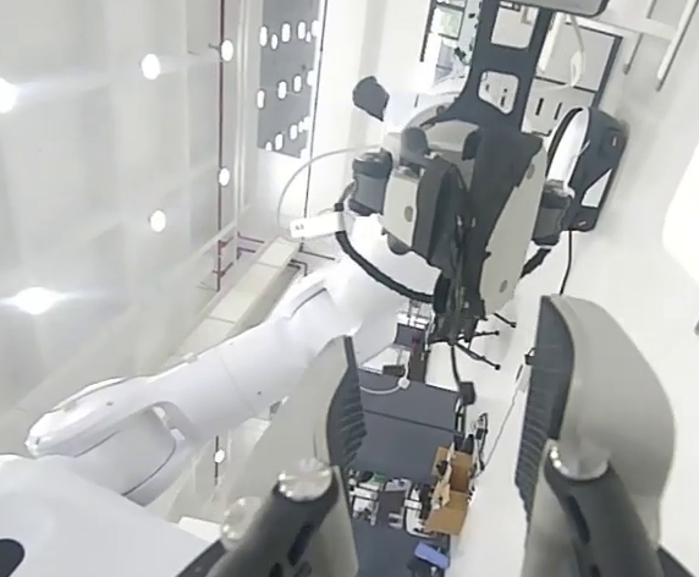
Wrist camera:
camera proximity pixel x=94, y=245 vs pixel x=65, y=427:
Pixel x=65, y=427.
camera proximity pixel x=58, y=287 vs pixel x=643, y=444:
Pixel x=643, y=444.
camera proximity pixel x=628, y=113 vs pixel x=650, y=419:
Pixel x=650, y=419.
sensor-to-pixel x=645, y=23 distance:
2.59 meters.
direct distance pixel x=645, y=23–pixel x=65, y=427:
3.04 meters.
